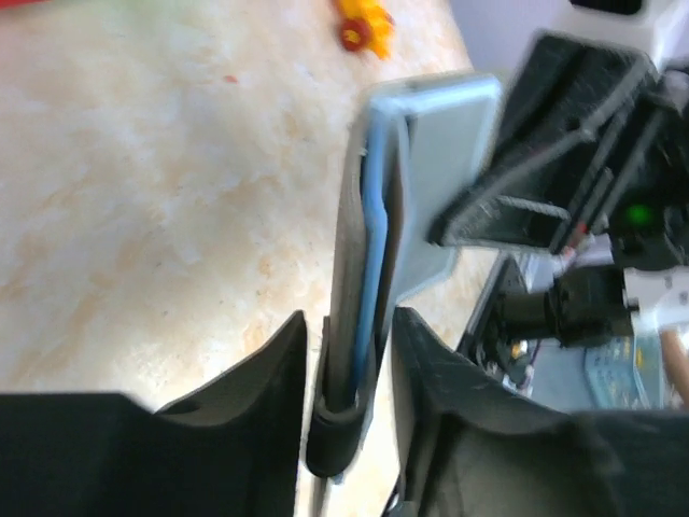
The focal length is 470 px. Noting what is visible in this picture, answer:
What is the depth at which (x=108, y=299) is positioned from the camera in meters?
0.224

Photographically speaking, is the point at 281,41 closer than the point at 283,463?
No

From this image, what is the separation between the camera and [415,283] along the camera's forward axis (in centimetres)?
21.3

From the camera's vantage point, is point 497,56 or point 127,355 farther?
point 497,56

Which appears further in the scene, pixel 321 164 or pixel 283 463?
pixel 321 164

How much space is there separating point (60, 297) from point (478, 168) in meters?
0.193

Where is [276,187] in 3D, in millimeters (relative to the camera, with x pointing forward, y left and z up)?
(323, 47, 49)

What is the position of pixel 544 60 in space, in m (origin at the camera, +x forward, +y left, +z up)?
(0.224, -0.098, 0.097)

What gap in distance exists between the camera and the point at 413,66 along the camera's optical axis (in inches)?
20.48

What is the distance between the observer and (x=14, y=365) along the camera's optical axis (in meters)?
0.191

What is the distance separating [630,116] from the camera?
220 millimetres

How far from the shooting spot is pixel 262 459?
7.5 centimetres

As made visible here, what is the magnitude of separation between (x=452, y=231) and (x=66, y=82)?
0.197m

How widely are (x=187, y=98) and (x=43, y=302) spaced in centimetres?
14.2

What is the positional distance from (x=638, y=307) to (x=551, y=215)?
290mm

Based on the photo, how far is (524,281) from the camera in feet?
2.134

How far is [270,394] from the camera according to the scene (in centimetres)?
8.5
